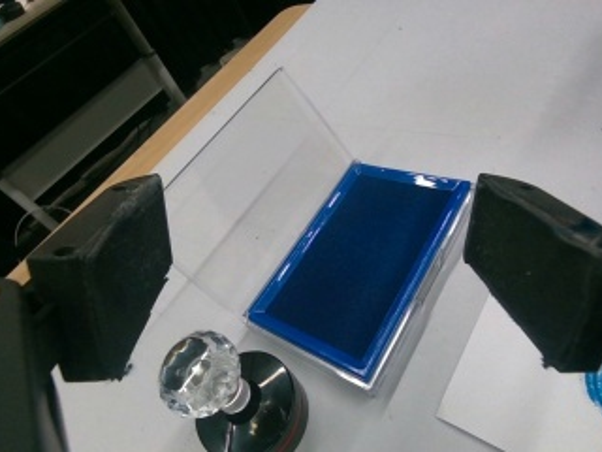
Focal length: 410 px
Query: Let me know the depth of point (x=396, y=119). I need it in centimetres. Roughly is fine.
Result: 33 cm
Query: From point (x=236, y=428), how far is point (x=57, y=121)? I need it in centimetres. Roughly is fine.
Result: 169 cm
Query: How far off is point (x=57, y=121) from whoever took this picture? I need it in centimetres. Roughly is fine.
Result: 154 cm
